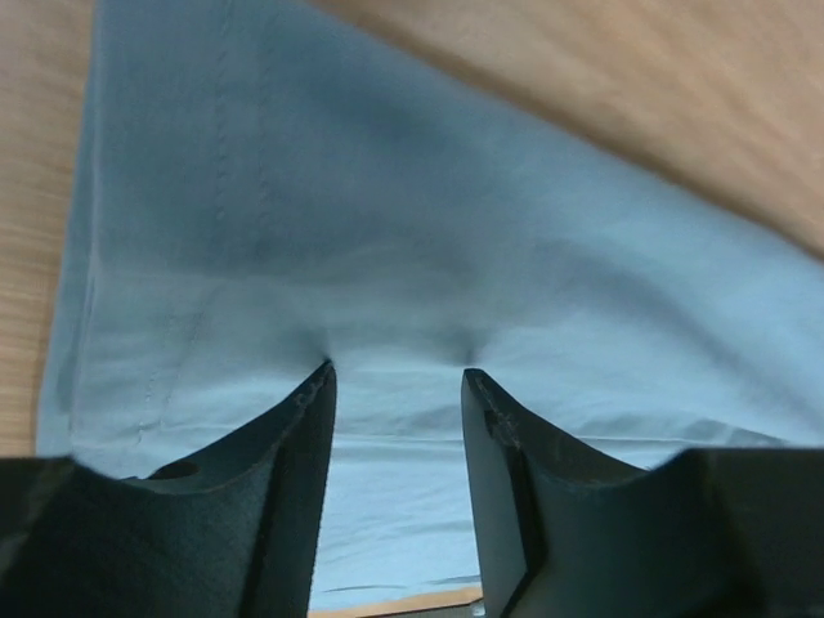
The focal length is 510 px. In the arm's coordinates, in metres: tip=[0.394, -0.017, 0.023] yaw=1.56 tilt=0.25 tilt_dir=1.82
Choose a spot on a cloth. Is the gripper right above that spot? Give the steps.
Cloth: at (299, 198)
Going straight down, the gripper lands at: (395, 351)
Error right in the picture ≈ -0.021 m
Error up in the picture ≈ 0.059 m
Picture right, in the arm's axes = (cos(yaw), sin(yaw)) = (cos(1.56), sin(1.56)) = (0.011, 1.000)
Picture up, in the arm's axes = (-sin(yaw), cos(yaw)) = (-1.000, 0.011)
Move = error right × picture right + error up × picture up = -0.021 × (0.011, 1.000) + 0.059 × (-1.000, 0.011) = (-0.059, -0.020) m
Goal = tip + move = (0.394, -0.017) + (-0.059, -0.020) = (0.335, -0.037) m
Length of the move = √((-0.059)² + (-0.020)²) = 0.062 m
Lined up (within 0.02 m)? 0.062 ≥ 0.02, so no
